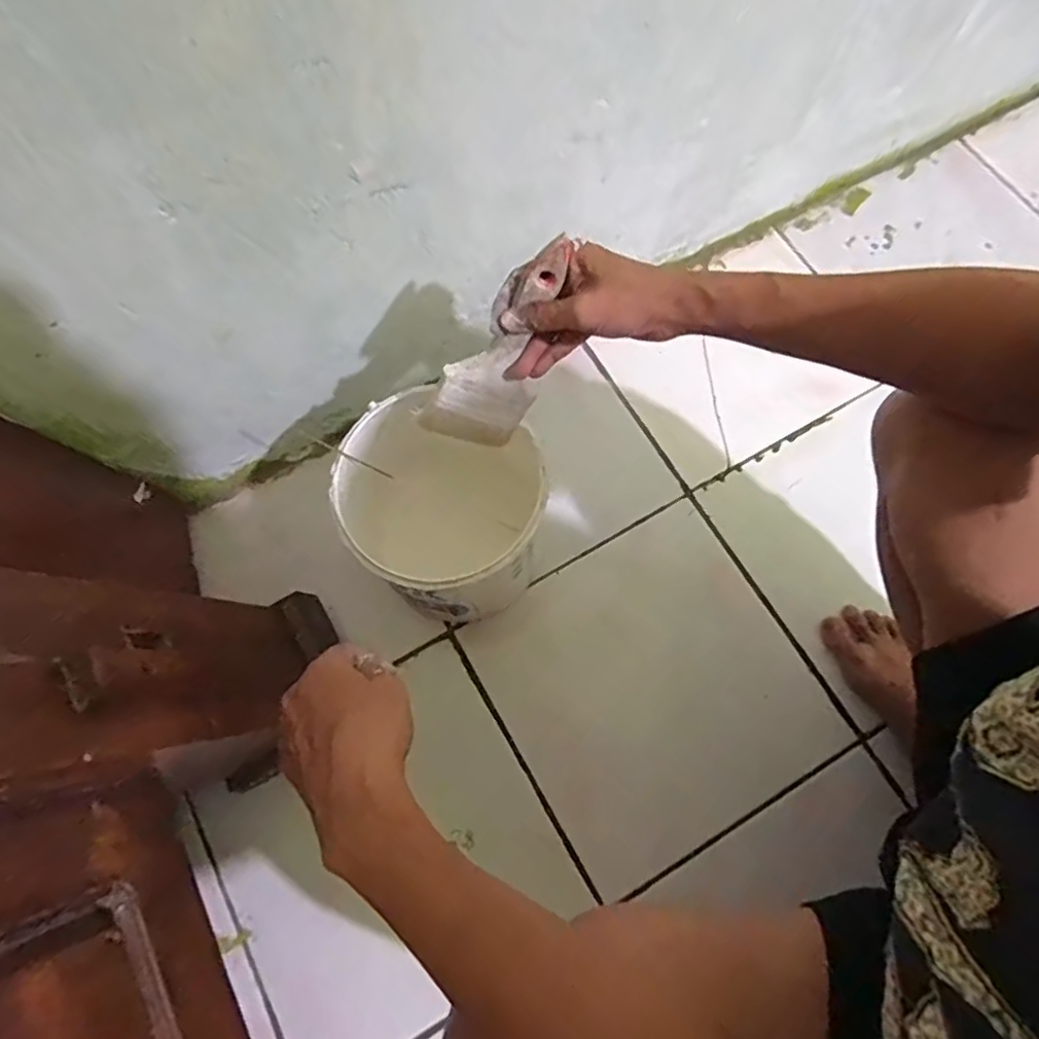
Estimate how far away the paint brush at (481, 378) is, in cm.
48.6
